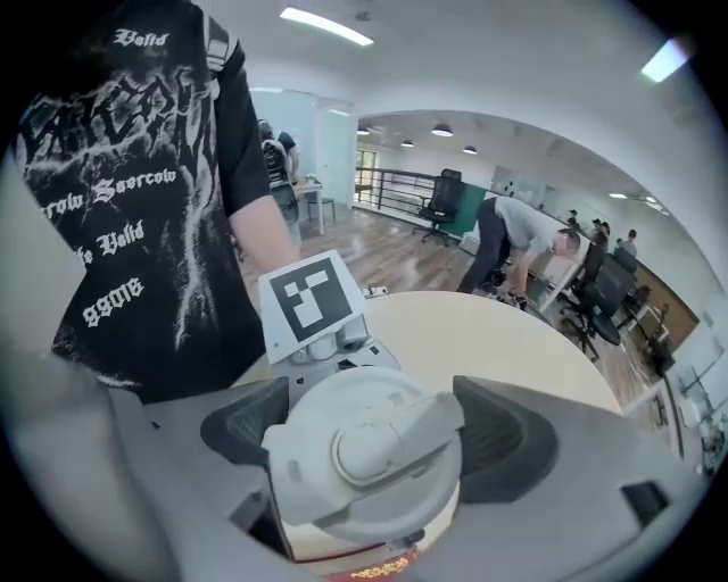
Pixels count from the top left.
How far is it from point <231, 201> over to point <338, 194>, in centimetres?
about 416.0 cm
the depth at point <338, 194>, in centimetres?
about 372.2 cm
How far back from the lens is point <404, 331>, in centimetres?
about 35.6 cm
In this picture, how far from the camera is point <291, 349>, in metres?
about 0.124 m
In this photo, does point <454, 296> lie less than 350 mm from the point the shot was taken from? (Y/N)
N
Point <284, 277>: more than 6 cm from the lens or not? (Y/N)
Y
